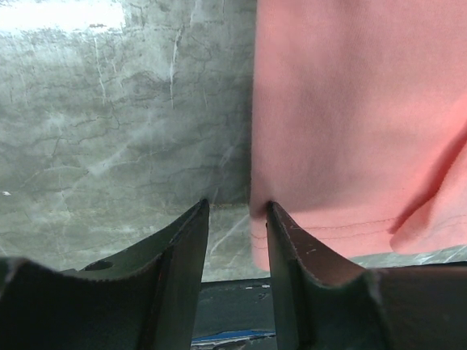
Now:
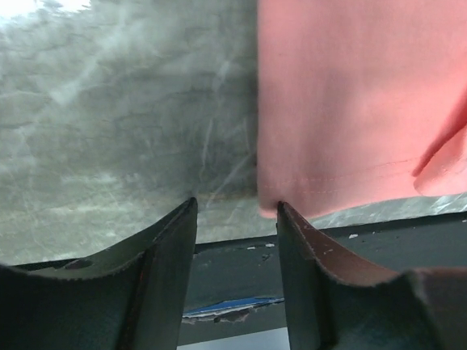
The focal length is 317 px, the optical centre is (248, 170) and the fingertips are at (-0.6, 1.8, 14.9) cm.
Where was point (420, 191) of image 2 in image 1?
[395, 249]
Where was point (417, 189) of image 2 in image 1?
[392, 248]
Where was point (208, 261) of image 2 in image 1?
[209, 297]
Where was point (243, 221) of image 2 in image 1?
[242, 265]
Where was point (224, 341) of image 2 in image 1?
out of view
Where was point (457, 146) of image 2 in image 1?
[425, 216]
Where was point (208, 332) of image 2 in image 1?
out of view
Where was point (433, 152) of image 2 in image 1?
[407, 216]
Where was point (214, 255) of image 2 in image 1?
[215, 292]
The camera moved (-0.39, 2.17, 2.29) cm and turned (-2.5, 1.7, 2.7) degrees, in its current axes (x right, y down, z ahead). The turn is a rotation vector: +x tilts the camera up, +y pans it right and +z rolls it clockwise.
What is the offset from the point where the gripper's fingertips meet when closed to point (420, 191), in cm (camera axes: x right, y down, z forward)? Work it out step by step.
Match in image 1: (395, 249)
Lens distortion: small
Without the rotation = (395, 249) rotated by (2.5, -1.7, -2.7) degrees = (386, 227)
Disparity in y = 227 - 191 = 36 px
Pixels from centre = 227 - 170 = 57 px
Depth = (focal length × move down - pixels from centre × move ahead) / disparity = (317 × 2.17 - 57 × 2.29) / 36 = (687.89 - 130.53) / 36 = 557.36 / 36 = 15.5 cm
Right of the camera = (x - centre x) × depth / focal length = (420 - 248) × 15.5 / 317 = 8.4 cm
Down from the camera = (y - centre y) × depth / focal length = (191 - 170) × 15.5 / 317 = 1.0 cm
From the fingertips = (right, down, depth) - fingertips = (8.4, 1.0, 15.5) - (-0.6, 1.8, 14.9) = (9.0, -0.8, 0.6) cm
Between the fingers? no
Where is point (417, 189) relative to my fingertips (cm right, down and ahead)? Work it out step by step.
Match in image 1: (392, 248)
Lens distortion: small
Without the rotation = (392, 248) rotated by (2.5, -1.7, -2.7) degrees = (383, 226)
Disparity in y = 226 - 189 = 37 px
Pixels from centre = 226 - 170 = 56 px
Depth = (focal length × move down - pixels from centre × move ahead) / disparity = (317 × 2.17 - 56 × 2.29) / 37 = (687.89 - 128.24) / 37 = 559.65 / 37 = 15.1 cm
Right of the camera = (x - centre x) × depth / focal length = (417 - 248) × 15.1 / 317 = 8.1 cm
Down from the camera = (y - centre y) × depth / focal length = (189 - 170) × 15.1 / 317 = 0.9 cm
From the fingertips = (right, down, depth) - fingertips = (8.1, 0.9, 15.1) - (-0.6, 1.8, 14.9) = (8.7, -0.9, 0.2) cm
Between the fingers? no
